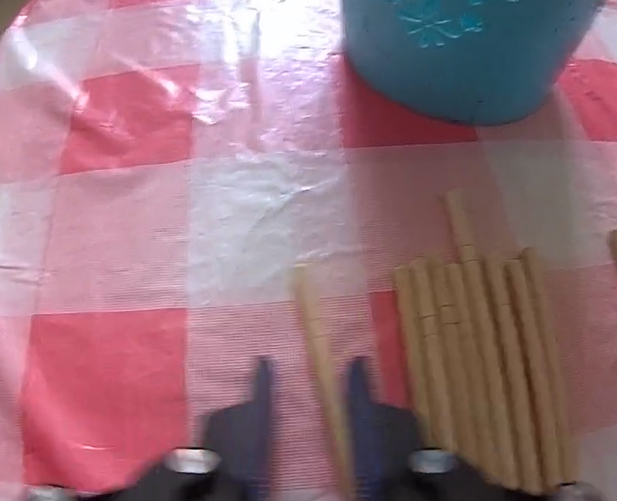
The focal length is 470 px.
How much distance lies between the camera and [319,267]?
146 mm

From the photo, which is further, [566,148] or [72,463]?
[566,148]

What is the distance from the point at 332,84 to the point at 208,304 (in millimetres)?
104

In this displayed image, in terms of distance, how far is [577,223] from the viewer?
15.5 centimetres

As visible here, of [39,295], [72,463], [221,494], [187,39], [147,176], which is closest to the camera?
[221,494]

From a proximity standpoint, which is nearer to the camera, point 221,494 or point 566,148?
point 221,494

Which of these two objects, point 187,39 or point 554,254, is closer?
point 554,254

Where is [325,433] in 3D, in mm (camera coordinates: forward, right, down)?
(122, 5, 50)

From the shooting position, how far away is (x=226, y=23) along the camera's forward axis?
20.4 cm

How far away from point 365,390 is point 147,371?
0.06 metres

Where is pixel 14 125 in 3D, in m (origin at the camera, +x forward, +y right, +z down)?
(0.174, -0.131, -0.056)

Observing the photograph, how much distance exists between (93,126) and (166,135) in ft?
0.11

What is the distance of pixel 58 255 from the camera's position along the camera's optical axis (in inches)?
5.76

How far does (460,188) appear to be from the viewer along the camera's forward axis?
0.528 ft

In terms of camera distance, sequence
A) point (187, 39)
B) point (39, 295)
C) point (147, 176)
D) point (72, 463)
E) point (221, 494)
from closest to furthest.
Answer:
1. point (221, 494)
2. point (72, 463)
3. point (39, 295)
4. point (147, 176)
5. point (187, 39)

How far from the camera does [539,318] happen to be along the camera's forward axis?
13.7 centimetres

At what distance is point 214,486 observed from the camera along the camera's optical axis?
0.08 meters

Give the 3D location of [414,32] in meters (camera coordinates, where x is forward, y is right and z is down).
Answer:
(0.145, 0.036, -0.074)

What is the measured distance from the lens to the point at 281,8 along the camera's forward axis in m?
0.21

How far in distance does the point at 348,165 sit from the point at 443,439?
3.84 inches

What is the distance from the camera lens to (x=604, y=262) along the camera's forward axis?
0.482 feet

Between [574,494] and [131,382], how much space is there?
0.385 feet

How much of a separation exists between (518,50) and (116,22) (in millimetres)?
189
